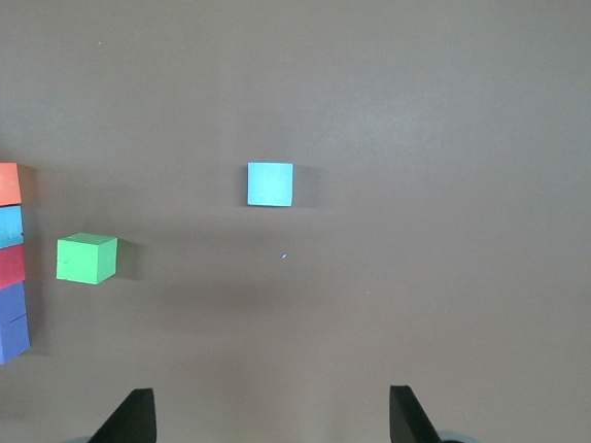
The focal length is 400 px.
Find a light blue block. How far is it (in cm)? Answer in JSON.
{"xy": [270, 179], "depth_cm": 55.0}
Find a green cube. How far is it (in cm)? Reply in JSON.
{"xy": [84, 254], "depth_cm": 57.2}
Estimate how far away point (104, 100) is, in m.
0.588
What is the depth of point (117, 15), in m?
0.564
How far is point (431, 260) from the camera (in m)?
0.629
